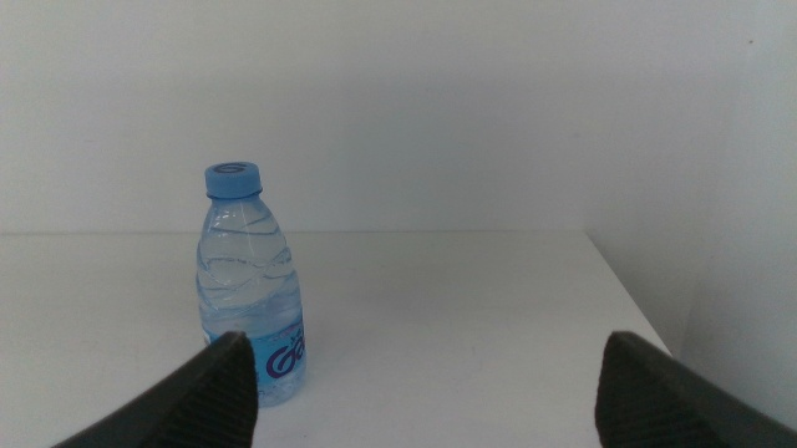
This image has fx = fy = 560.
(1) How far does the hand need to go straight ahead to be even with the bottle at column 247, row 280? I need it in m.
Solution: Roughly 0.210 m.
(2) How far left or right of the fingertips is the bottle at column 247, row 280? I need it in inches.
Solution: About 3.9 in left, I think.
